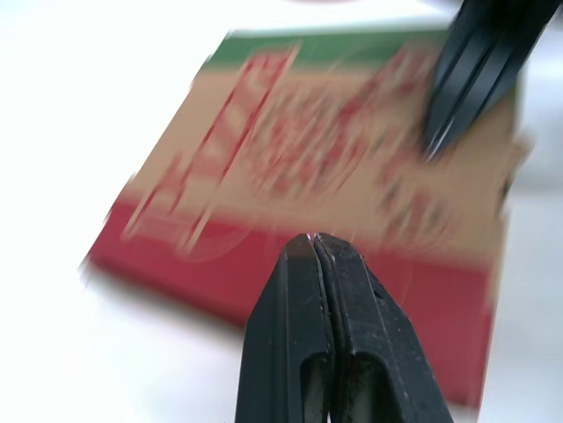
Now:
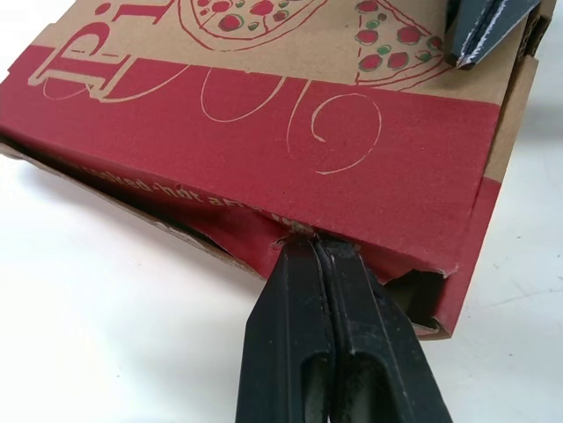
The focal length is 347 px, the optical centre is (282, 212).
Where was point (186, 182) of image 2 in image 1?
hidden
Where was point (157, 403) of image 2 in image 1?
out of view
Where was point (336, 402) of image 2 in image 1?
on the gripper
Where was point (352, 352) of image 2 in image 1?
on the gripper
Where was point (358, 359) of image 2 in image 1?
on the gripper
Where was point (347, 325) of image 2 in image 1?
on the gripper
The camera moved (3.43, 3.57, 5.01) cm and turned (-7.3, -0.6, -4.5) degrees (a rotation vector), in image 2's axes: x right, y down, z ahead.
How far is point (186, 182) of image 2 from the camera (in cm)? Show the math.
Same point in image 1: hidden, so can't triangulate
Depth ≈ 9.6 cm
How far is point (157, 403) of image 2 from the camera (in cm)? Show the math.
Same point in image 1: out of view, so can't triangulate
Depth ≈ 12.8 cm
